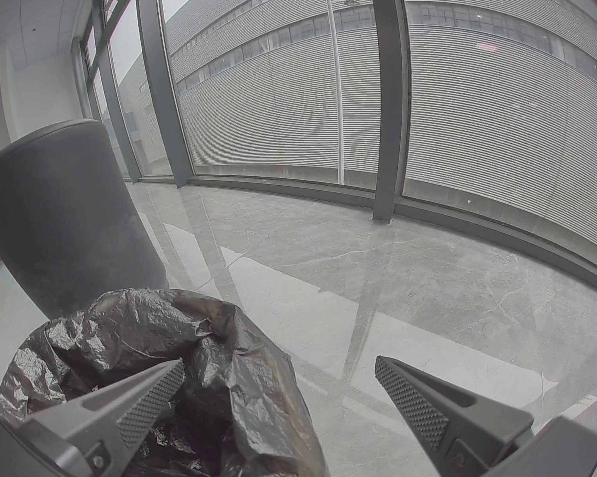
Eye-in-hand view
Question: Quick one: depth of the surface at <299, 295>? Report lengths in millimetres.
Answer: 420 mm

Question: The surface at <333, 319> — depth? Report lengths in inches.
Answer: 14.3 in

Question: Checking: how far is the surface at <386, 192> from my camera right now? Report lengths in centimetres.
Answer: 62.3 cm

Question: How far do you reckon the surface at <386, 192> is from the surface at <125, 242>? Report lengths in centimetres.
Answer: 69.8 cm

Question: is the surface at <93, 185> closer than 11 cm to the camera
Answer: nope

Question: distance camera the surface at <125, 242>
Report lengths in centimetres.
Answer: 30.3 cm

